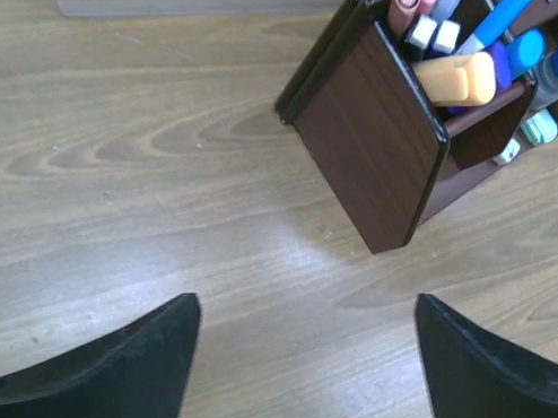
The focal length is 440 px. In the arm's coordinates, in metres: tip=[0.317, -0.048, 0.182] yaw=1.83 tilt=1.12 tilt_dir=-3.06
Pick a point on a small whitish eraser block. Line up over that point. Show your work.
Small whitish eraser block: pixel (448, 33)
Going straight down, the gripper lands at: (235, 324)
Gap right in the image ≈ 0.073 m
Gap up in the image ≈ 0.130 m
Image right, in the arm's axes = (cos(yaw), sin(yaw)) = (cos(1.83), sin(1.83)) = (-0.256, 0.967)
Image up, in the arm's axes = (-sin(yaw), cos(yaw)) = (-0.967, -0.256)
Move = gap right * image right + gap up * image up = 0.073 * (-0.256, 0.967) + 0.130 * (-0.967, -0.256) = (-0.144, 0.037) m
Goal = tip + move = (0.317, -0.048) + (-0.144, 0.037) = (0.173, -0.011) m
Distance to move = sqrt((-0.144)^2 + 0.037^2) = 0.149 m
Already lined up (within 0.02 m)? 0.149 >= 0.02, so no
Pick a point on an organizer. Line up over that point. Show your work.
Organizer: pixel (395, 158)
Going straight down, the gripper lands at: (235, 324)
Gap right in the image ≈ 0.075 m
Gap up in the image ≈ 0.091 m
Image right, in the arm's axes = (cos(yaw), sin(yaw)) = (cos(1.83), sin(1.83)) = (-0.256, 0.967)
Image up, in the arm's axes = (-sin(yaw), cos(yaw)) = (-0.967, -0.256)
Move = gap right * image right + gap up * image up = 0.075 * (-0.256, 0.967) + 0.091 * (-0.967, -0.256) = (-0.107, 0.049) m
Goal = tip + move = (0.317, -0.048) + (-0.107, 0.049) = (0.210, 0.001) m
Distance to move = sqrt((-0.107)^2 + 0.049^2) = 0.118 m
Already lined up (within 0.02 m)? 0.118 >= 0.02, so no
